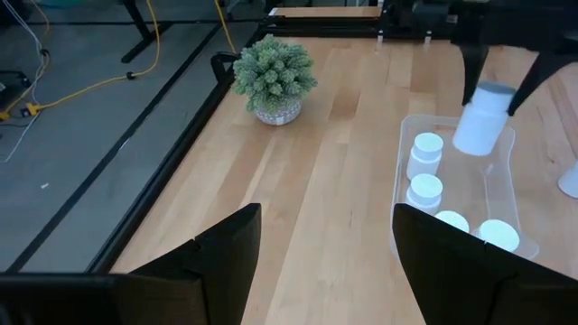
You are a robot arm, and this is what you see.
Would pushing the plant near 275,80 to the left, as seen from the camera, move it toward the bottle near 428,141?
no

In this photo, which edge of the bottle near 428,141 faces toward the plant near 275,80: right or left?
left

